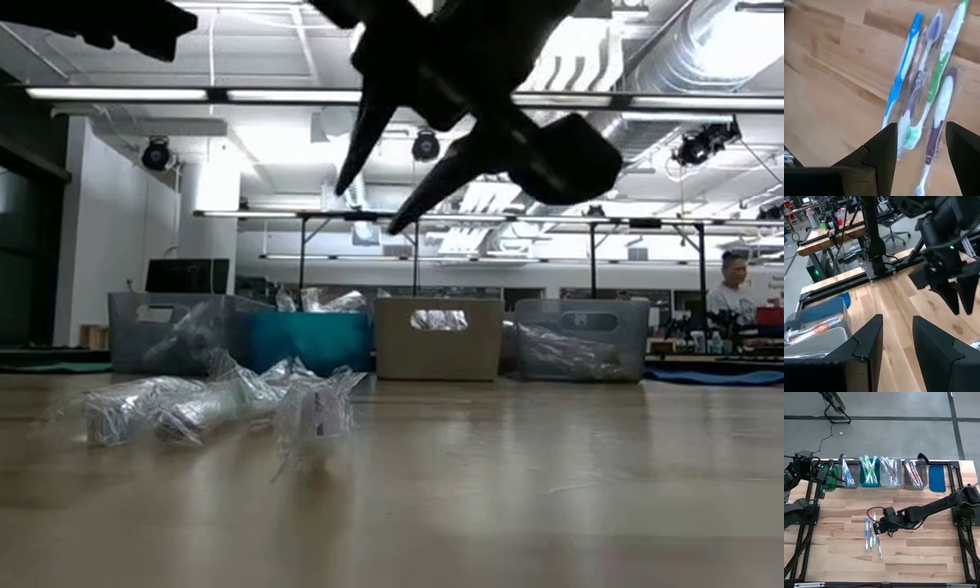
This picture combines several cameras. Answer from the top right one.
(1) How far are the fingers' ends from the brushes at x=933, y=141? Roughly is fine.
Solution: approximately 112 mm
